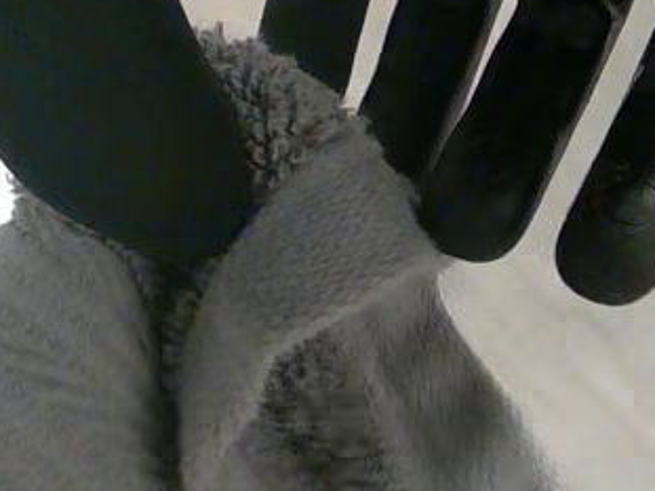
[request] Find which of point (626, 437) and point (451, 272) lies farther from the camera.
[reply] point (451, 272)
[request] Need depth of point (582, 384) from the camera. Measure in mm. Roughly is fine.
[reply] approx. 575 millimetres
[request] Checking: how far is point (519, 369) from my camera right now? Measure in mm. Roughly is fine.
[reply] approx. 600 millimetres
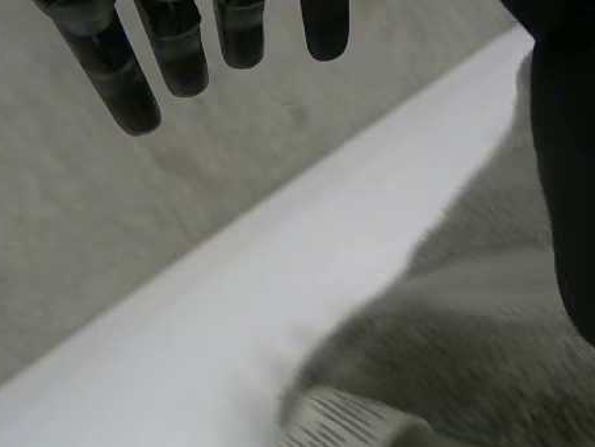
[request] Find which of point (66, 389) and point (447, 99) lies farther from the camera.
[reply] point (447, 99)
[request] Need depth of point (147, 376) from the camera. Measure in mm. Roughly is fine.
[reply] approx. 474 millimetres
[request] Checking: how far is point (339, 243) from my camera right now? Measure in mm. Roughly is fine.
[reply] approx. 509 millimetres
